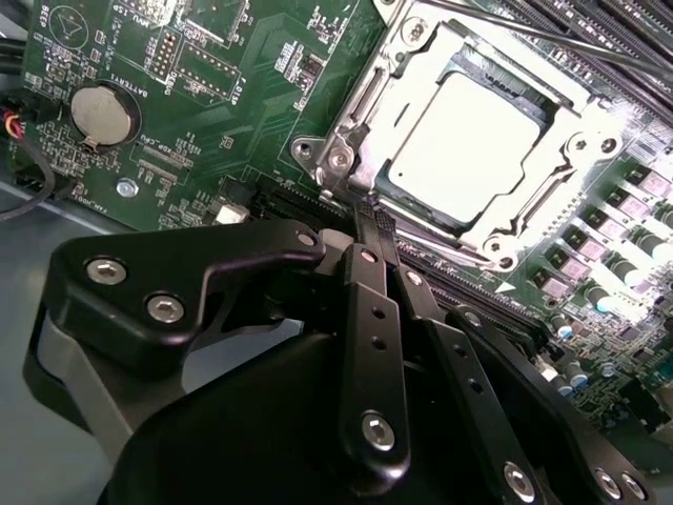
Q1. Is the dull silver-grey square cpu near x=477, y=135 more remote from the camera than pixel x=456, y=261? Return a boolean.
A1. false

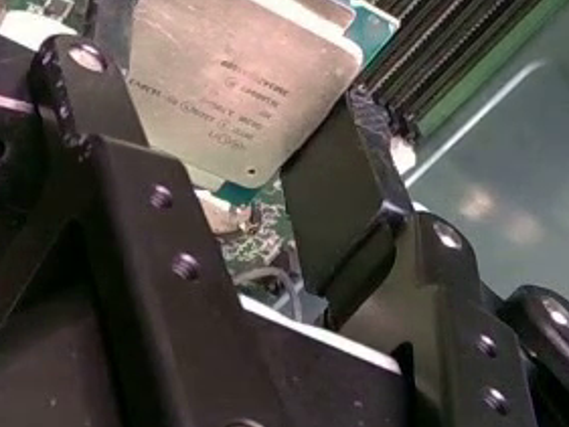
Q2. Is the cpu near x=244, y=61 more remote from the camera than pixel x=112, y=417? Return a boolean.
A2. true

